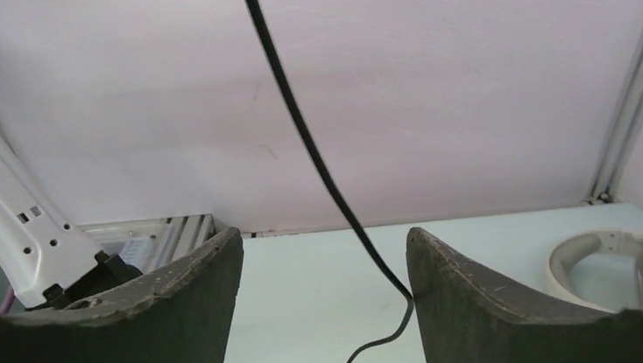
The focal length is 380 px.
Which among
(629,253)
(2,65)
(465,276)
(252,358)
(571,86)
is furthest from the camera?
(571,86)

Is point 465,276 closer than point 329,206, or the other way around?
point 465,276

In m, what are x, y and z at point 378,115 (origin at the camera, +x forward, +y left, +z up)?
(0.613, -0.093, 0.106)

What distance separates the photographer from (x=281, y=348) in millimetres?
429

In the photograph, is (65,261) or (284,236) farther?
(284,236)

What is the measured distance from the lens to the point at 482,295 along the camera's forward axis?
79 millimetres

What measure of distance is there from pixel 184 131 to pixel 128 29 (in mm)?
162

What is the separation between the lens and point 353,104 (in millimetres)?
602

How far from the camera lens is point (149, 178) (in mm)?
644

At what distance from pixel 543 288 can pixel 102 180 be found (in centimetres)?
69.4

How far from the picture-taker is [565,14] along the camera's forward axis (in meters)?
0.553

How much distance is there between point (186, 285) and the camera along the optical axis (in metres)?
0.090

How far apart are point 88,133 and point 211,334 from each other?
61.2 centimetres

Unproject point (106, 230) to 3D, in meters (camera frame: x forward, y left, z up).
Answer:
(0.660, 0.378, -0.086)

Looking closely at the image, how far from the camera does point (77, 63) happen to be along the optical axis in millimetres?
547

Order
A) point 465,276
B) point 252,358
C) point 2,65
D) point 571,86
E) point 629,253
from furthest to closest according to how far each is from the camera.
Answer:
point 571,86 > point 2,65 > point 629,253 > point 252,358 > point 465,276

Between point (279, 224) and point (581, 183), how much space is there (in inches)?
22.54

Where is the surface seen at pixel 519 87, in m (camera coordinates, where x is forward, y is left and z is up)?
(0.603, -0.319, 0.152)

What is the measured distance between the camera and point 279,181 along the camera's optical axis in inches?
26.03

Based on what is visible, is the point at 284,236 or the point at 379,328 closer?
the point at 379,328

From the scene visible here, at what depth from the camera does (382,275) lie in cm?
52.2

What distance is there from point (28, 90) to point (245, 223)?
1.280ft

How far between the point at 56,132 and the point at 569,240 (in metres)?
0.770
